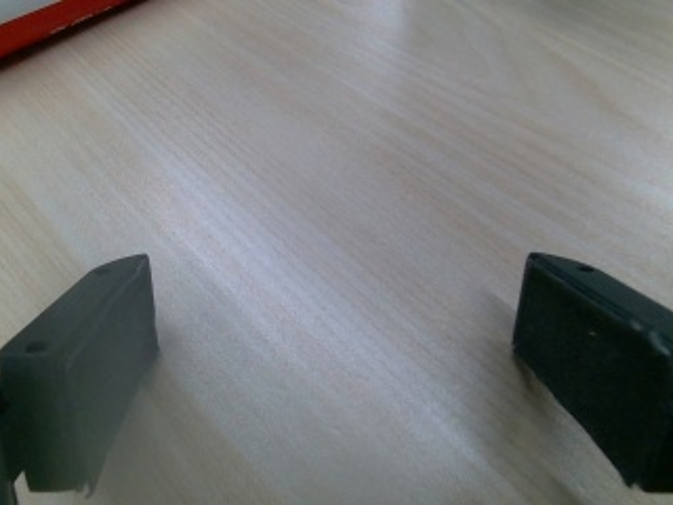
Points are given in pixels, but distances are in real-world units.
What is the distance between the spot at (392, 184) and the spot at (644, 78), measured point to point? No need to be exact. roughly 0.09 metres
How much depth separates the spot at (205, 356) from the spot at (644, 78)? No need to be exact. roughly 0.05 metres
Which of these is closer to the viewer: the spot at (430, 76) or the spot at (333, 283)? the spot at (333, 283)
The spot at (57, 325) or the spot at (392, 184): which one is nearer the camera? the spot at (57, 325)
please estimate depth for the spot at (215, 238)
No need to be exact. roughly 0.11 metres
